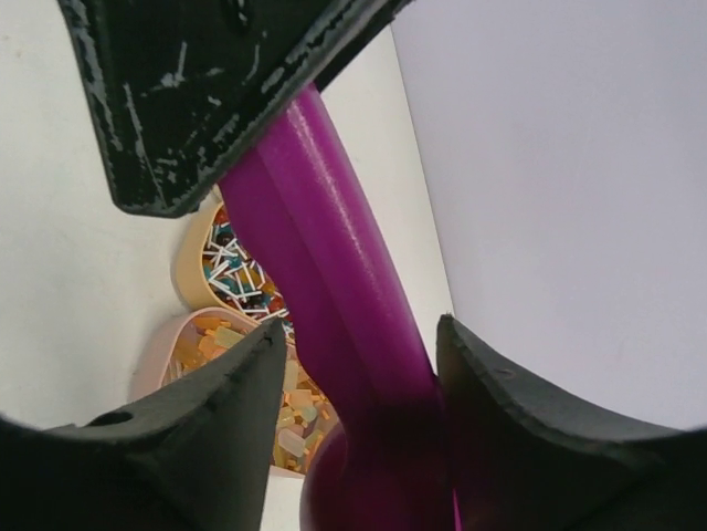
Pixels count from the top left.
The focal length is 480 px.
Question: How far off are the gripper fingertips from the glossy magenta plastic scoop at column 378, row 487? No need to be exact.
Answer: 0.05 m.

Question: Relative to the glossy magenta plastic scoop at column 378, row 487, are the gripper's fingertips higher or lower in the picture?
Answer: Higher.

